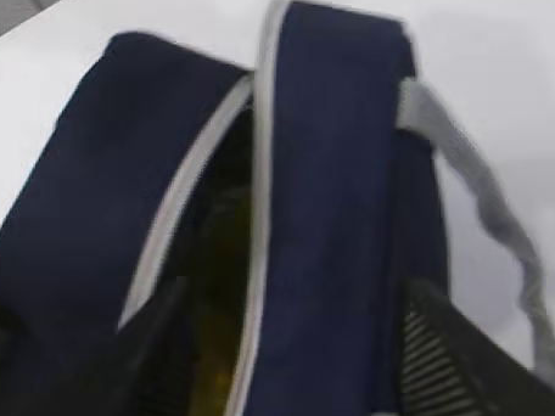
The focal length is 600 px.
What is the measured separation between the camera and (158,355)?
95 millimetres

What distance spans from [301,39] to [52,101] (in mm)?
354

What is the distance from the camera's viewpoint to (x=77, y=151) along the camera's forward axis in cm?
20.6

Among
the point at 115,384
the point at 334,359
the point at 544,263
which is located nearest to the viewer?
the point at 115,384

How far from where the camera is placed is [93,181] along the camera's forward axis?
0.202 metres

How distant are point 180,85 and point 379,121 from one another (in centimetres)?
7.1

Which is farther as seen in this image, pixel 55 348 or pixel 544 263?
pixel 544 263

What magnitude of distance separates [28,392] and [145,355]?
12.1 cm

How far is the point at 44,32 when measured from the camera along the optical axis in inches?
21.49

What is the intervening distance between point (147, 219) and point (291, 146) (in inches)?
2.07

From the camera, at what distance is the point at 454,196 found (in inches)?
15.77

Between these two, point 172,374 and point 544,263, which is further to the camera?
point 544,263

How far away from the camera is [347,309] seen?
17.4 cm

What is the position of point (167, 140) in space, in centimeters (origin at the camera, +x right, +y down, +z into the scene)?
(-3.7, -2.3, 20.2)

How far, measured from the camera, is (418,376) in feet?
0.335

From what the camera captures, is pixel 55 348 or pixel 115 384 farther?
pixel 55 348

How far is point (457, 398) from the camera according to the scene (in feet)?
0.272

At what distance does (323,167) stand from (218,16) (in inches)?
14.44

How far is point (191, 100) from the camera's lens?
0.208m

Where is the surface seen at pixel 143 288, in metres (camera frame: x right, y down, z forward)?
(-0.041, 0.024, 0.183)

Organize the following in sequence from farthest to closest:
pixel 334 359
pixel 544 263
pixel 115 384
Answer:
pixel 544 263 → pixel 334 359 → pixel 115 384

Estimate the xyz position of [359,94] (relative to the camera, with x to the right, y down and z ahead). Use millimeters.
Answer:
(28, -38, 199)

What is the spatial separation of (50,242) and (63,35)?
39.4 centimetres
